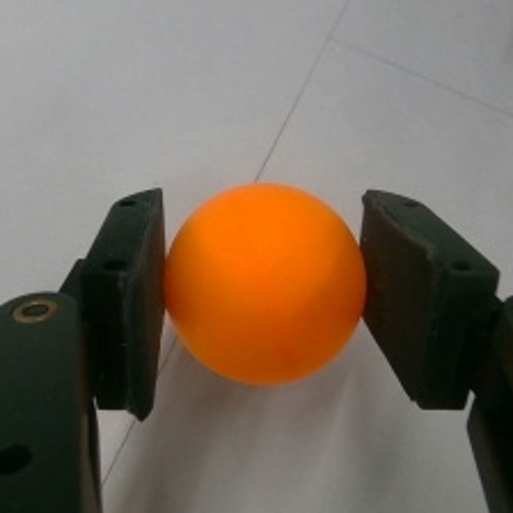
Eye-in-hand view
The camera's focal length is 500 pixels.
How far should the jaws open to grab the small orange plastic ball at (266, 280)? Roughly is fine.
Answer: 0.04m
